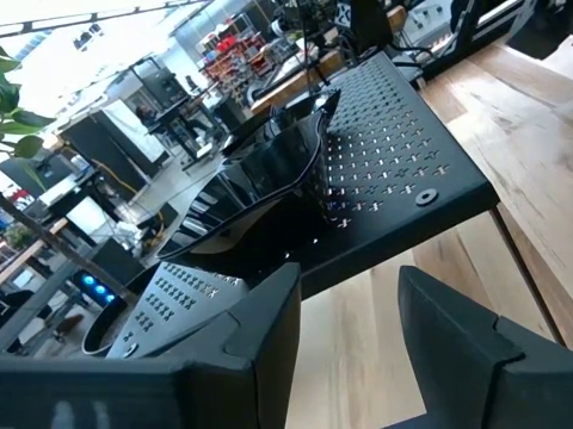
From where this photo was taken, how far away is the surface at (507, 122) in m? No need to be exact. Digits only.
0.4
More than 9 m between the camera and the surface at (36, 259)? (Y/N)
N.
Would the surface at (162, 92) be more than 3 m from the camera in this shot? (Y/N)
Y.
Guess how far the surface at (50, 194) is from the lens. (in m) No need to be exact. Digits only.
4.5
